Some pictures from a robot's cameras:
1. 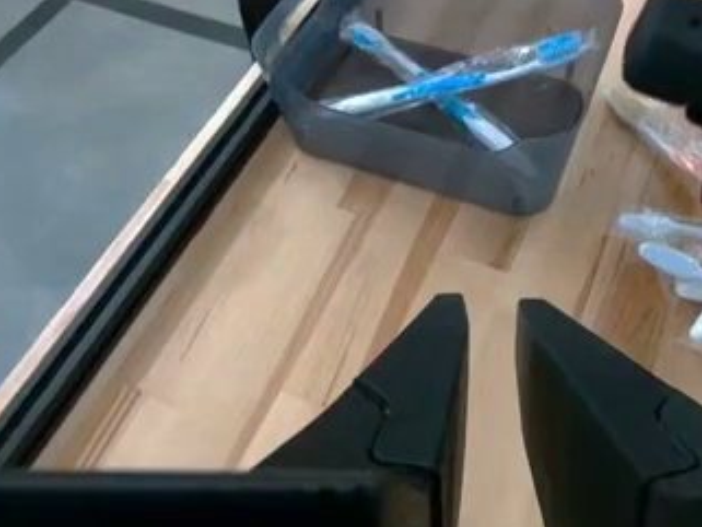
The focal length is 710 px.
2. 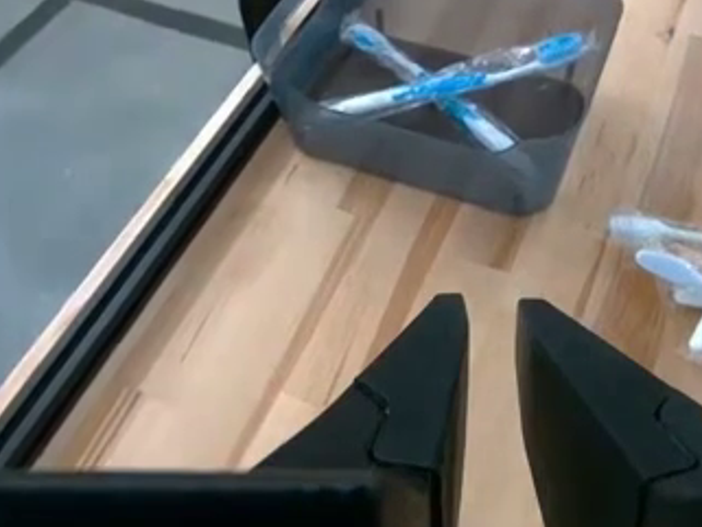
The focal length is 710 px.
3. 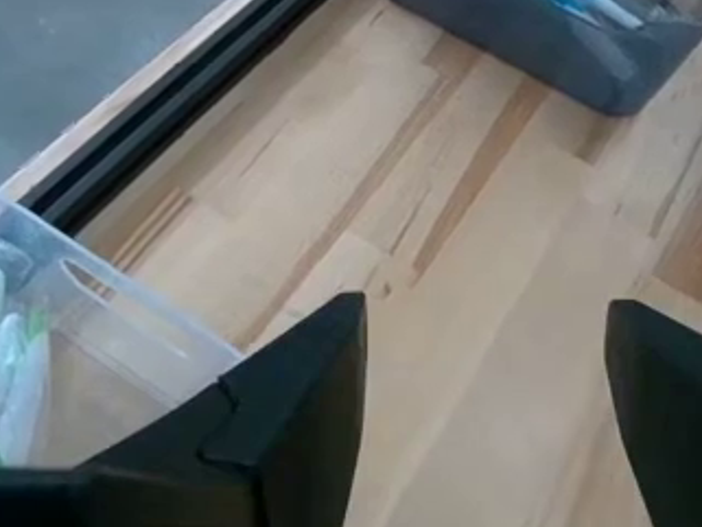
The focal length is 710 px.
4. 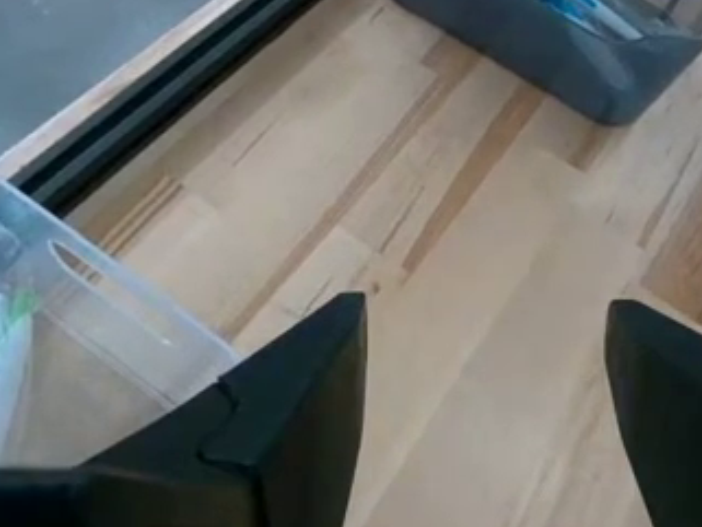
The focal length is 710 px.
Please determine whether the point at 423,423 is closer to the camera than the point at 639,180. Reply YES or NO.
YES
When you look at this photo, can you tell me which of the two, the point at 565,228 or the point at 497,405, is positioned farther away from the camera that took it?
point at 565,228
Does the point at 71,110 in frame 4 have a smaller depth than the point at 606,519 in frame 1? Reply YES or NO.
NO
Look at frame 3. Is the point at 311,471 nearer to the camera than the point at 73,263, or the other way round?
point at 311,471
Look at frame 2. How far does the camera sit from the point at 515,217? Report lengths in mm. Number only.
421
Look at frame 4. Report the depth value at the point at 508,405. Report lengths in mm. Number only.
311
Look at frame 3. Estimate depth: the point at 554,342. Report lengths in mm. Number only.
323
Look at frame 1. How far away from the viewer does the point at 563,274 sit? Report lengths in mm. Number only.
396
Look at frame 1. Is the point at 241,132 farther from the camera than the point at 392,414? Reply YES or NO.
YES
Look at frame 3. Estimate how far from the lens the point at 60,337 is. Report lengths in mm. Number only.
307
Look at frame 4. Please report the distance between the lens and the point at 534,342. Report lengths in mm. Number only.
326
